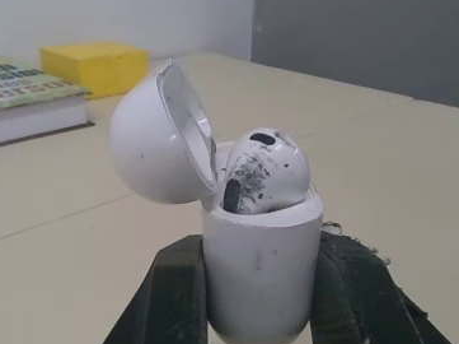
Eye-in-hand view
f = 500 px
- distance camera to the lid at (x=160, y=138) (millimeters): 70
- width of the earbud (millimeters): 13
- sensor-to-earbud distance (millimeters): 75
